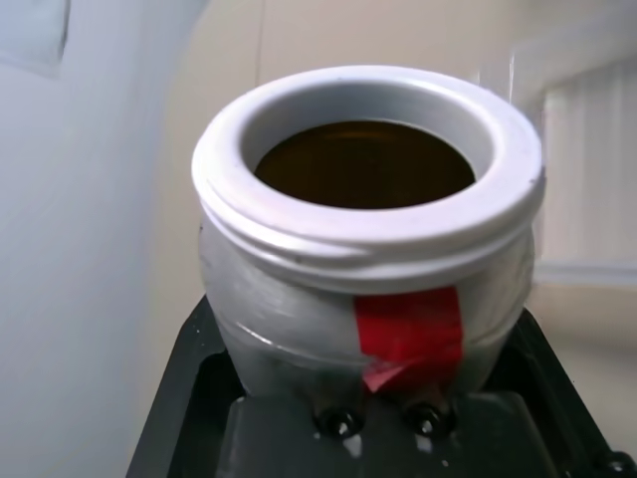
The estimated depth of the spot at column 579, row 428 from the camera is 6.6 cm.
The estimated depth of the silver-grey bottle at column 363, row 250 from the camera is 5.1 cm.
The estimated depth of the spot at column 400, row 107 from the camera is 7.4 cm.
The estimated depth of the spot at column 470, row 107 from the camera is 6.8 cm.
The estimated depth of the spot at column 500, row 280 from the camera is 6.2 cm.
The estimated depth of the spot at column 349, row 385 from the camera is 6.2 cm.
